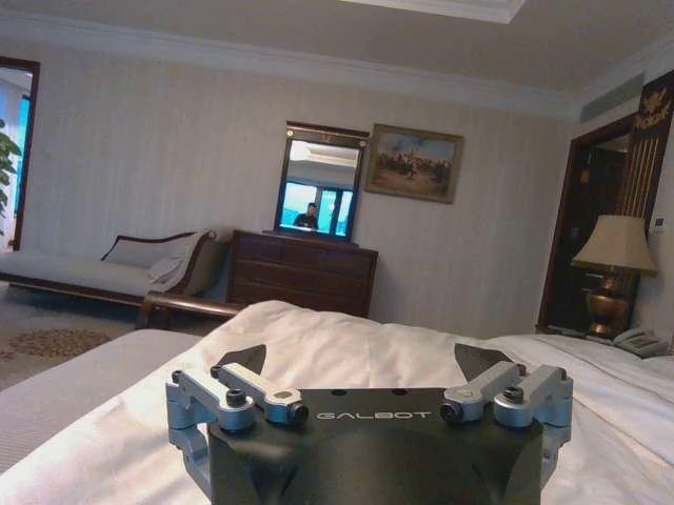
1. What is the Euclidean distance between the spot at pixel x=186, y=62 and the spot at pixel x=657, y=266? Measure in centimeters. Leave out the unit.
386
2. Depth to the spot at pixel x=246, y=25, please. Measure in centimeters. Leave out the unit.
324
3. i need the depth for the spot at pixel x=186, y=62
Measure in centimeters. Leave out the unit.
366
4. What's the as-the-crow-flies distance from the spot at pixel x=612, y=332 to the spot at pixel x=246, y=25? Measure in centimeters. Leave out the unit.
332
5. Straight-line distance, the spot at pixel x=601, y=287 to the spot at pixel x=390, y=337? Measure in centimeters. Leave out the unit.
166
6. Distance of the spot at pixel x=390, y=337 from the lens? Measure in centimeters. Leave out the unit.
150
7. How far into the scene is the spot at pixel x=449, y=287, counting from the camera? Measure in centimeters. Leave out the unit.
371
